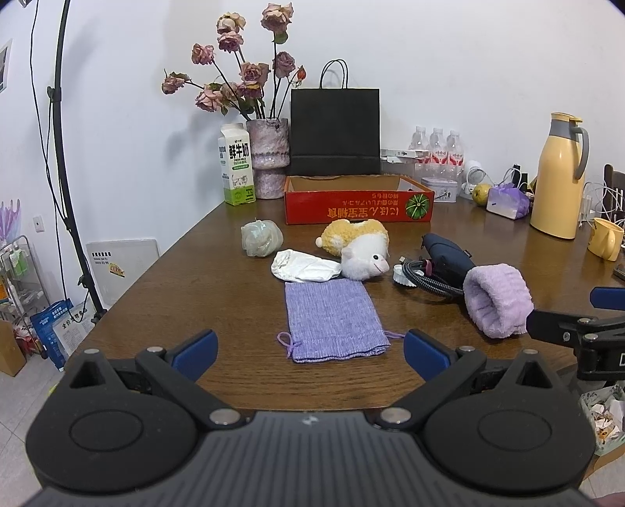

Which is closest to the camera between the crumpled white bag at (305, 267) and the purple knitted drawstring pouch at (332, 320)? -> the purple knitted drawstring pouch
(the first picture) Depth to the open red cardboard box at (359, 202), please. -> roughly 597 mm
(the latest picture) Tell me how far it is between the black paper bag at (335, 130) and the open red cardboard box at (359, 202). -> roughly 300 mm
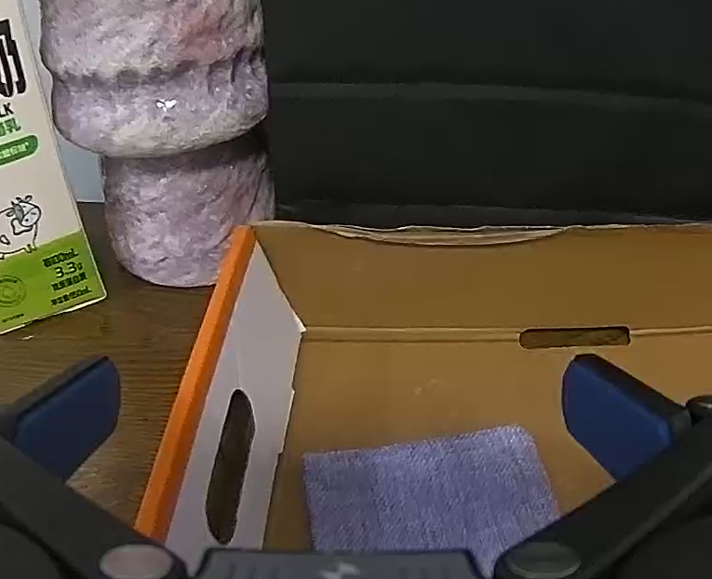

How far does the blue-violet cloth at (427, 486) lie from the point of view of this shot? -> roughly 278 mm
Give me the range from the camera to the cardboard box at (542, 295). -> roughly 335 mm
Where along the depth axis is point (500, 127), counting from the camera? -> roughly 310 mm
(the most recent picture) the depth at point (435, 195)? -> roughly 335 mm
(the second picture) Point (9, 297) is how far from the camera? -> roughly 358 mm
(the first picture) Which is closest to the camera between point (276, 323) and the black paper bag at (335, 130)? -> point (276, 323)
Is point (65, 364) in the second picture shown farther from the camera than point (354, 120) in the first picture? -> no
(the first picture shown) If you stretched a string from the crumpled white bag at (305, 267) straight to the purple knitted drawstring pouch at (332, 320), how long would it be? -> roughly 116 mm
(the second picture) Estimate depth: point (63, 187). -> roughly 343 mm
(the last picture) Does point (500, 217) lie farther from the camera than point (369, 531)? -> yes
